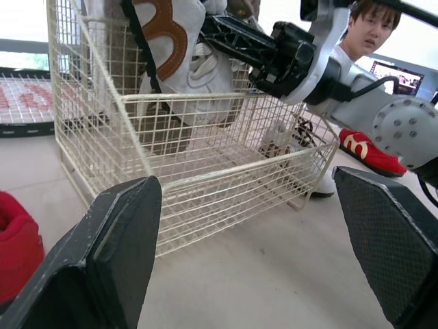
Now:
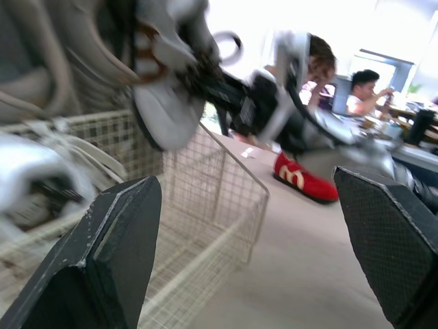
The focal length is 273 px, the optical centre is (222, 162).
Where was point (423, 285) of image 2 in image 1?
on the gripper
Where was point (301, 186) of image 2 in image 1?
[364, 157]
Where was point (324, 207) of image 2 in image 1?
[385, 179]
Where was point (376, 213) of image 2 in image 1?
on the gripper
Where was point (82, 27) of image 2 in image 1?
out of view
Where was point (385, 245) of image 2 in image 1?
on the gripper
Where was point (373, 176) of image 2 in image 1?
on the gripper
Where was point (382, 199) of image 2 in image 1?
on the gripper
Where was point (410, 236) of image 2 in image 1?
on the gripper
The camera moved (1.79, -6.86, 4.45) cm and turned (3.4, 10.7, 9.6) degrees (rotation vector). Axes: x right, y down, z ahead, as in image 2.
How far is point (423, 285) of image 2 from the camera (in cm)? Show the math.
Same point in image 1: it moves with the camera, so can't triangulate
Depth by eye ≈ 5.9 cm
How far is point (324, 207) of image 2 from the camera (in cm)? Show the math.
Same point in image 1: (385, 179)
Lens distortion: small
Without the rotation = (385, 179) rotated by (-3.4, -10.7, -9.6) degrees = (324, 172)
Parallax in y = 172 − 207 = -35 px
Pixels from centre = 172 − 162 = 10 px
Depth = (focal length × move down − pixels from centre × move ahead) ÷ parallax = (273 × (-6.86) − 10 × 4.45) ÷ (-35) = (-1872.78 − 44.5) ÷ (-35) = -1917.28 ÷ (-35) = 54.8 cm
